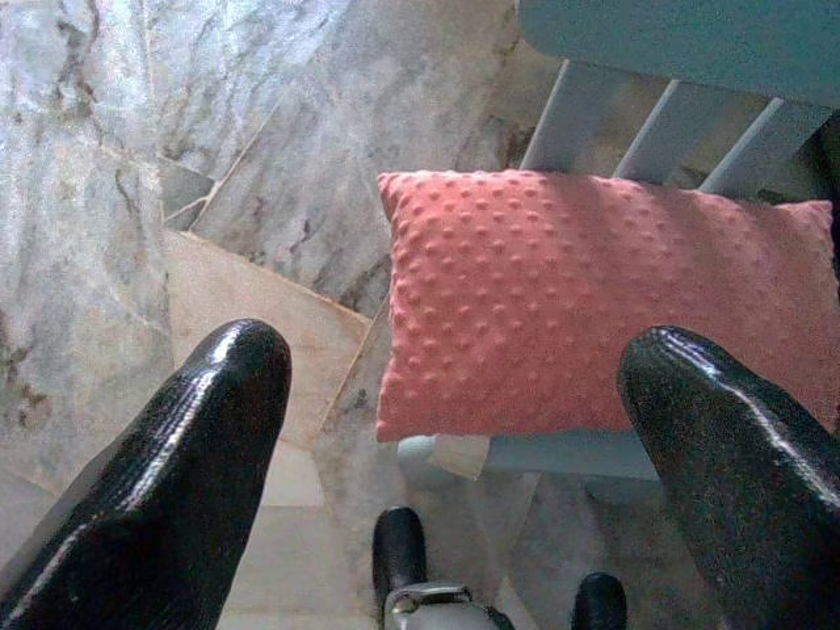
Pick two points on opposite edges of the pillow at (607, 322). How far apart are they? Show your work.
True size ≈ 21.6 cm
Edge pixels: (606, 178), (609, 429)
Size in pixels = √((609 - 606)² + (429 - 178)²) = 251 px
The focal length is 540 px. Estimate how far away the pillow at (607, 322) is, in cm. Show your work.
Distance from the camera = focal length · true size / size in pixels = 540 · 21.6 / 251 = 46.5 cm
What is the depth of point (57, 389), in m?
0.693
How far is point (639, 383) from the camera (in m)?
0.096
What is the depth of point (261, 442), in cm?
8.8
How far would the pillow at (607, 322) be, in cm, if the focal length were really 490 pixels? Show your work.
Distance from the camera = focal length · true size / size in pixels = 490 · 21.6 / 251 = 42.2 cm
